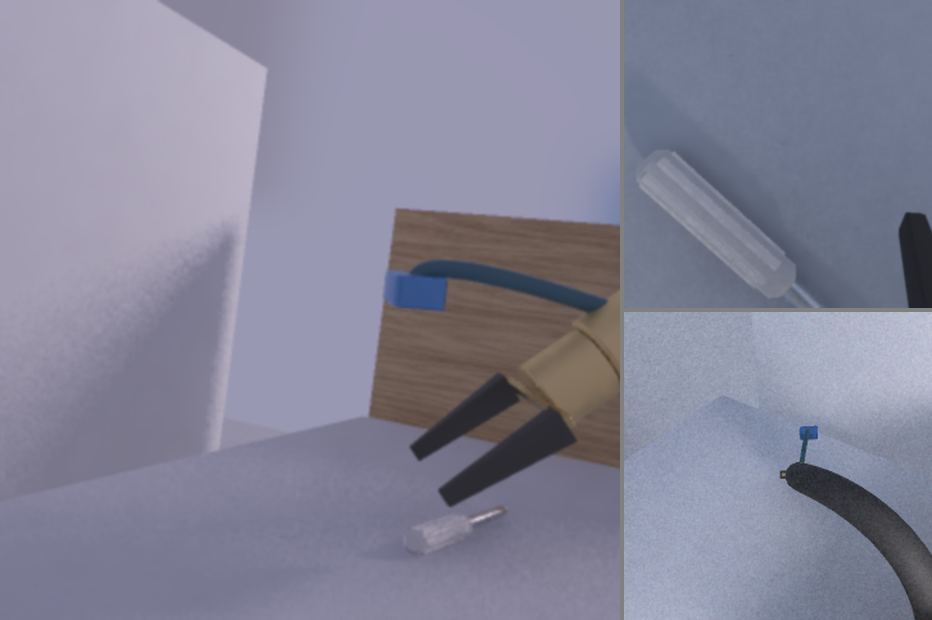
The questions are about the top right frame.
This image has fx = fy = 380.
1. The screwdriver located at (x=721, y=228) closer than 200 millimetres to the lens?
yes
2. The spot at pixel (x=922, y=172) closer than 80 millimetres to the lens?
no
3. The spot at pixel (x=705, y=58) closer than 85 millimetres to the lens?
no
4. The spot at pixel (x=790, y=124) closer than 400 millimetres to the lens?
yes
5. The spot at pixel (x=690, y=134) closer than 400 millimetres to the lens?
yes
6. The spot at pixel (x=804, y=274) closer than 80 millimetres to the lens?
no
